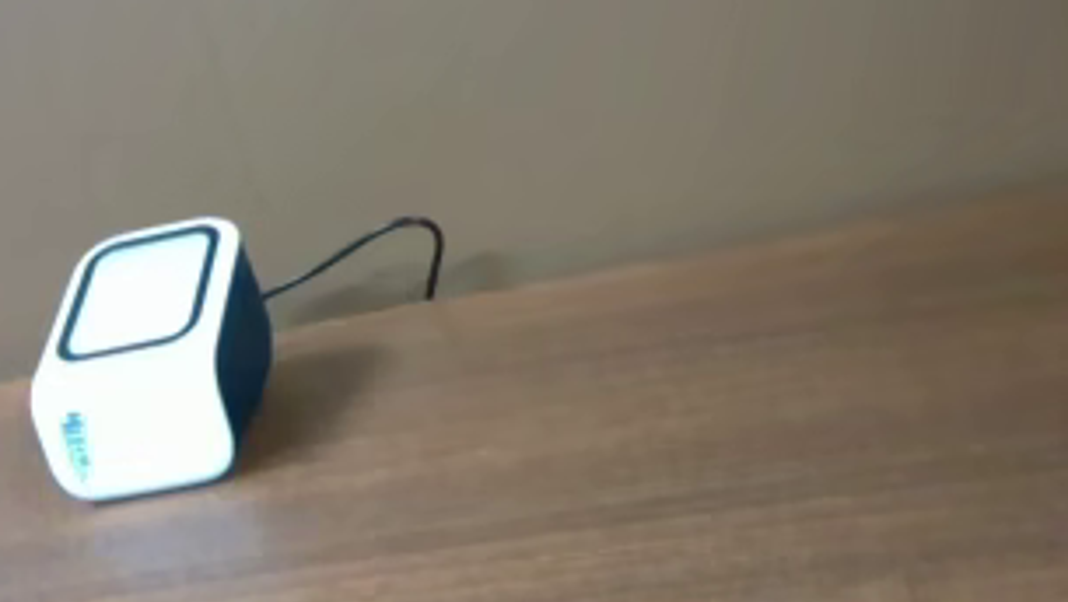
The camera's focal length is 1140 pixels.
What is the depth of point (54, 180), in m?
0.65
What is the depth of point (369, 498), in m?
0.48
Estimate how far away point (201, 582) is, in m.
0.45
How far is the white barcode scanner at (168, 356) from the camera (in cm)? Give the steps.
Actual span: about 11.2 cm
Edges: (33, 381), (270, 338)
Span in the image = sqrt((270 - 33)^2 + (381 - 338)^2) = 241 px
Distance from the camera = focal length * actual span / span in the image = 1140 * 11.2 / 241 = 53.0 cm
